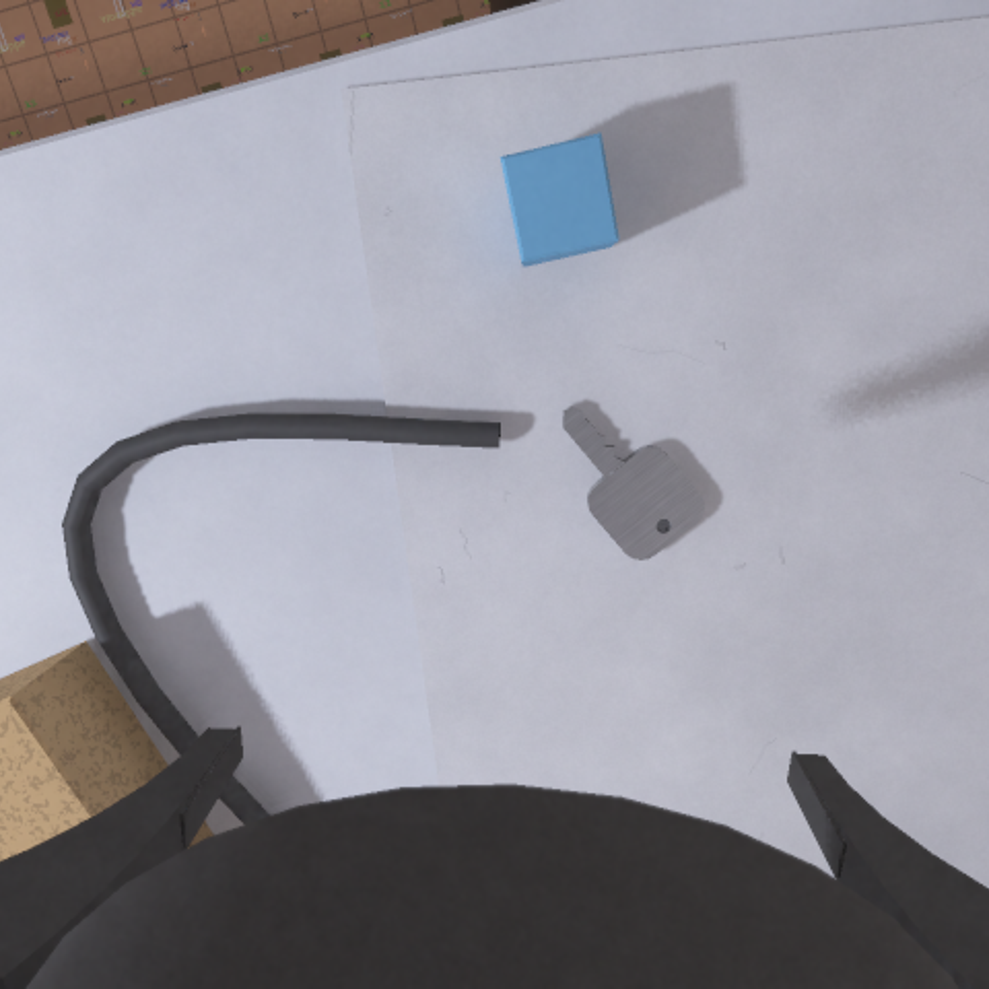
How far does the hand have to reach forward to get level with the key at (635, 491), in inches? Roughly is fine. 3 in.
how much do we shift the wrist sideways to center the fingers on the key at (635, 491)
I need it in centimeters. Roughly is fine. 3 cm to the right.
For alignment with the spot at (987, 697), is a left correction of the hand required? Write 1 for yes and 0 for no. 0
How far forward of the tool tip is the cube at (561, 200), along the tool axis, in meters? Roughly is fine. 0.06 m.
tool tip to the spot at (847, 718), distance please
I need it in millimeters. 133 mm.
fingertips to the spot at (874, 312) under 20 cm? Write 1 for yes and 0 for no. 1
